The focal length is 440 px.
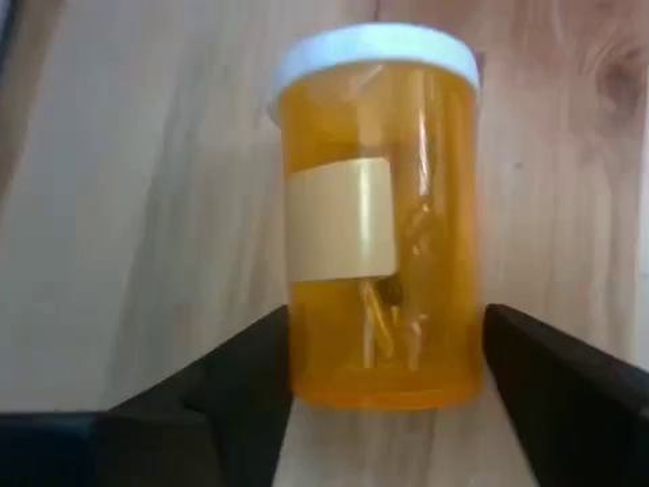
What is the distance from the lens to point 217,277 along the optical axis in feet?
0.39

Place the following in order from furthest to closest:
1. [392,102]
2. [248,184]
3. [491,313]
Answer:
[248,184] > [491,313] > [392,102]

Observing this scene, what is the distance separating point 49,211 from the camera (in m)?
0.13

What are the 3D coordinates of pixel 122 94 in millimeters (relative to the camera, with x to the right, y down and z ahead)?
(-59, -44, 133)

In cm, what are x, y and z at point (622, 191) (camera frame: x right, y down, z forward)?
(7.6, -1.3, 10.5)

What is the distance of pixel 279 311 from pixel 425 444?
0.05m

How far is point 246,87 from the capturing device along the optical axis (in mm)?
127

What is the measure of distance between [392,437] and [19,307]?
0.11 metres

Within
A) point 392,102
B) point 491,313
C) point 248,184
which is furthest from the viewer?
point 248,184

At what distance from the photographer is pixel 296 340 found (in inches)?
3.54

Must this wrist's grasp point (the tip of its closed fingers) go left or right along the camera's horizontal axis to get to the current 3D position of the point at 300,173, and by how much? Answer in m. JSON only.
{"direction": "left", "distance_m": 0.023}

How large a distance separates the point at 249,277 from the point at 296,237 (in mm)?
36

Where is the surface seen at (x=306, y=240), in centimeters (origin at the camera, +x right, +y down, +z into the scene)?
(-0.3, -0.1, 8.4)

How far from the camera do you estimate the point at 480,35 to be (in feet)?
0.39

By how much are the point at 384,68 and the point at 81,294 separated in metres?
0.10

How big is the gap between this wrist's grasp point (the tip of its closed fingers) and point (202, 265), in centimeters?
5.5

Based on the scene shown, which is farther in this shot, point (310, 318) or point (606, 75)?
point (606, 75)

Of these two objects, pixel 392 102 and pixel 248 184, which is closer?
pixel 392 102

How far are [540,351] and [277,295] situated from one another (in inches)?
2.54

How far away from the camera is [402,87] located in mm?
78

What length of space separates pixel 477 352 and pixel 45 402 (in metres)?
0.11

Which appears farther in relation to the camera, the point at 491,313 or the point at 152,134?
the point at 152,134

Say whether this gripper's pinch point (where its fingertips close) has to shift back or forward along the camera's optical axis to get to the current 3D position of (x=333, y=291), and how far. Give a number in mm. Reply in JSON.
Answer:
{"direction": "back", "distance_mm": 26}

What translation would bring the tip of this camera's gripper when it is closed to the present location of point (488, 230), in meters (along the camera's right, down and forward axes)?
(0.023, -0.023, 0.001)

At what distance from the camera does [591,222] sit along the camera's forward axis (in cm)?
10.5

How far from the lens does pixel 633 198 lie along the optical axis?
0.10 metres

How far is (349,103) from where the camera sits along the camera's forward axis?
0.08m
